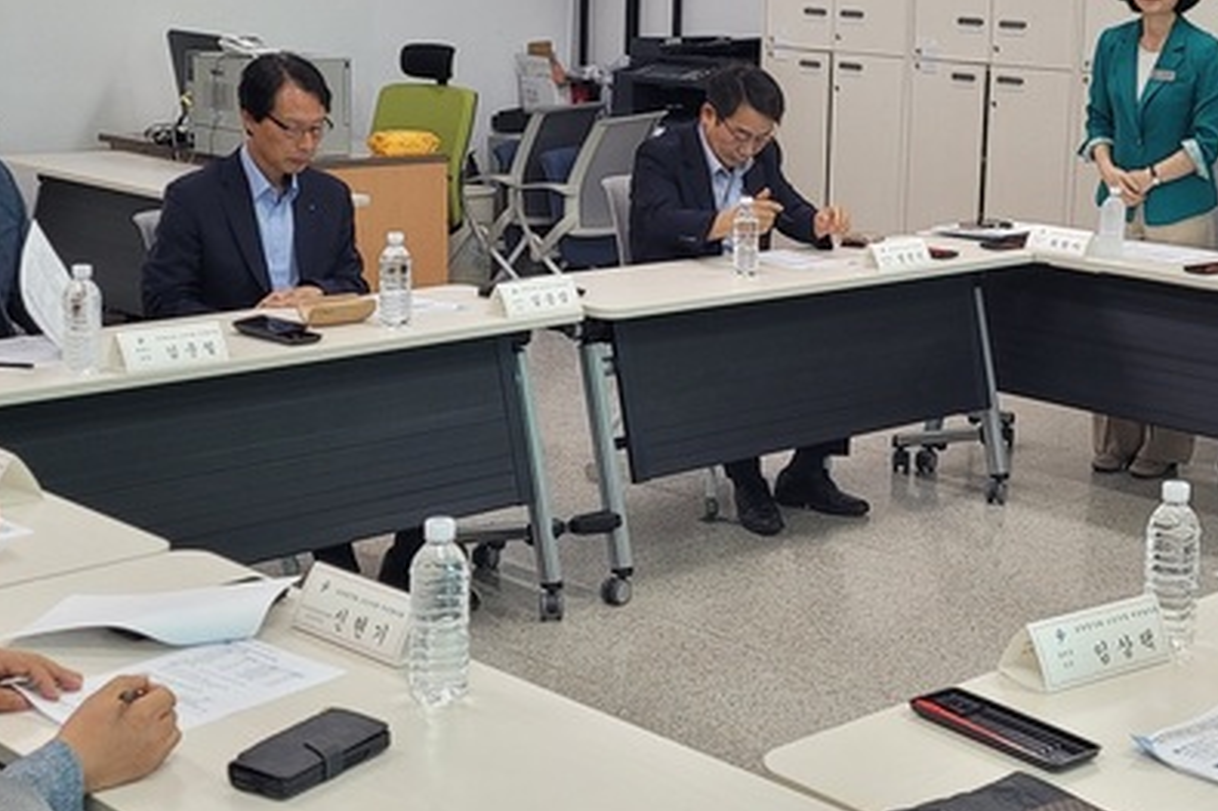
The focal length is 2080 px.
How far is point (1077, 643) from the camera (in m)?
2.497
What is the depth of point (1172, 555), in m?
2.383
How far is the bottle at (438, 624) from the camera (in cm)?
216.9
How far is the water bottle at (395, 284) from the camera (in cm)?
438.2
